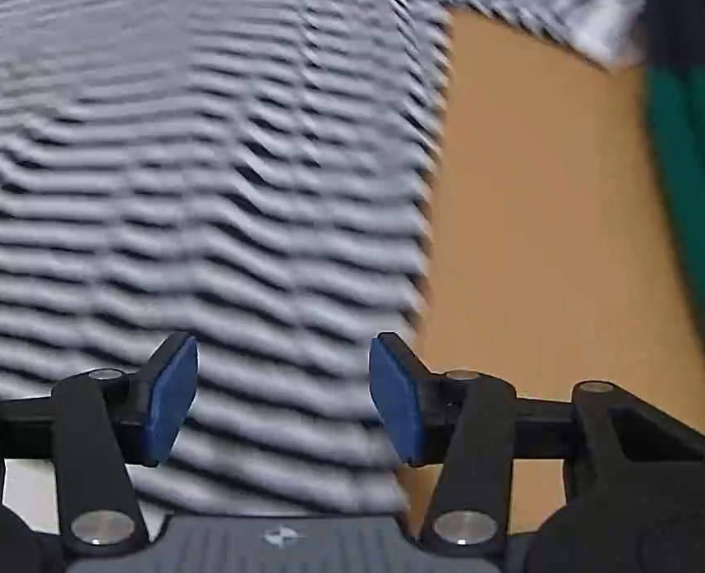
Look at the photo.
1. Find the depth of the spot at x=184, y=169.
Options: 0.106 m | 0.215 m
0.215 m
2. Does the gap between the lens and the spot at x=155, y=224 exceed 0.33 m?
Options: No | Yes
No
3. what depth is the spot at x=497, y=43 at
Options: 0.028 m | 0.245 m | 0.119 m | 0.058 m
0.245 m
